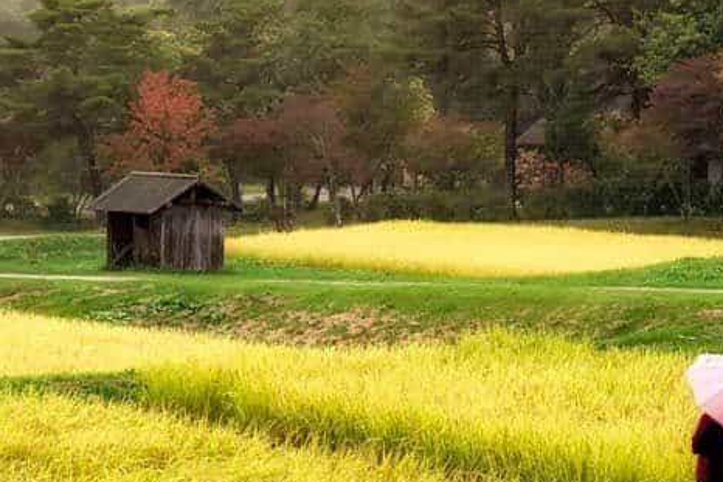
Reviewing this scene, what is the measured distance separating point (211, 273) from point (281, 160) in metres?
22.7

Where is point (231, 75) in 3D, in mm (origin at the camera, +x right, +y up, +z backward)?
(-7699, 9960, -63706)

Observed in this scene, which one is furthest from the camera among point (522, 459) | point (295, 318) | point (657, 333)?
point (295, 318)

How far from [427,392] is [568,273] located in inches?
686

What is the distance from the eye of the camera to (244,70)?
209 ft

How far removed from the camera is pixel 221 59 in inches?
2547

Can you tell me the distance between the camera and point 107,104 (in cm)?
5823

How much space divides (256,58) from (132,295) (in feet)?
121

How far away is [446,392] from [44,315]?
57.8 feet

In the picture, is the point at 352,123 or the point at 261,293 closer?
the point at 261,293

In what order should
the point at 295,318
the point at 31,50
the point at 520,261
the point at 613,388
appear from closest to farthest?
1. the point at 613,388
2. the point at 295,318
3. the point at 520,261
4. the point at 31,50

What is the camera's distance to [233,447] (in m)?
10.7

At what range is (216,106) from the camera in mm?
63532

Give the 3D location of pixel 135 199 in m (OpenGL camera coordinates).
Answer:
(-7.43, 1.43, -35.82)

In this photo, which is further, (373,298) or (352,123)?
(352,123)

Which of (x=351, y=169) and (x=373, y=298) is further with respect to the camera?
(x=351, y=169)

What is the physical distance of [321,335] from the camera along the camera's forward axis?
22.8m

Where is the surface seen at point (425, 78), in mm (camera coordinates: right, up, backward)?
(4383, 11068, -71338)

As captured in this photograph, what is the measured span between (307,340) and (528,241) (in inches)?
709

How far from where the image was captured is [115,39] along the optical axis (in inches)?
2401

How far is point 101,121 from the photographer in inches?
2365

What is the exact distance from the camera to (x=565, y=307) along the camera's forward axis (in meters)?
21.2

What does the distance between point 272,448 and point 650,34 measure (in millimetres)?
43757
